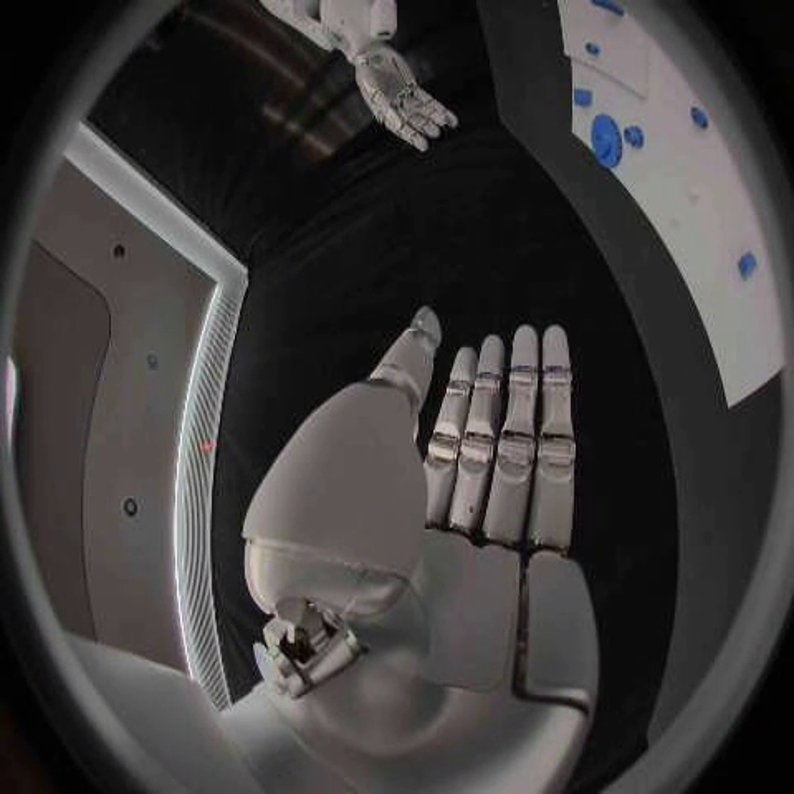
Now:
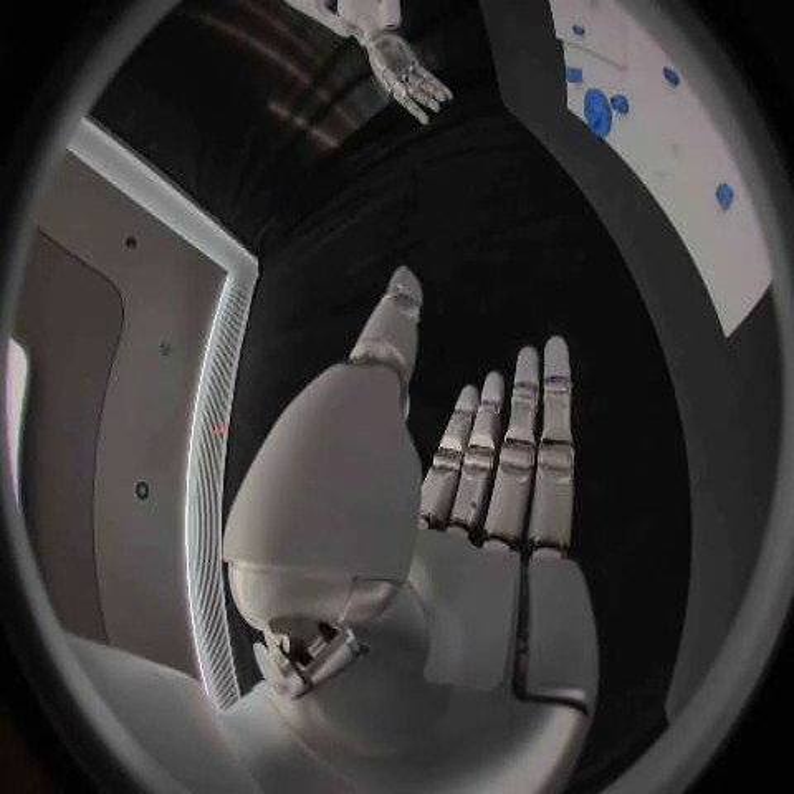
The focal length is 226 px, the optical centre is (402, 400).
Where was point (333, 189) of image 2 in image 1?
[325, 198]
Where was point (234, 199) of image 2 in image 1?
[224, 205]
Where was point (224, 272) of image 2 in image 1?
[212, 282]
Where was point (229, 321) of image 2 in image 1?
[217, 333]
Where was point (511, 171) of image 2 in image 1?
[509, 187]
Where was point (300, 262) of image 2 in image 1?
[290, 273]
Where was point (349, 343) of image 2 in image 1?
[339, 364]
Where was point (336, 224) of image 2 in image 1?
[328, 235]
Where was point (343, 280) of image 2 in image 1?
[333, 296]
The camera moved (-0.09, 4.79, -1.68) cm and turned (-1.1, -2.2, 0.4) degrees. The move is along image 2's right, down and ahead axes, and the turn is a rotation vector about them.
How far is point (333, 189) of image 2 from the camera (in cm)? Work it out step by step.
Same point in image 1: (325, 198)
Lens distortion: too large to triangulate
Depth by eye ≈ 103.8 cm
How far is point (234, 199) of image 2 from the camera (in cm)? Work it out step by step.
Same point in image 1: (224, 205)
Lens distortion: too large to triangulate
Depth by eye ≈ 94.9 cm
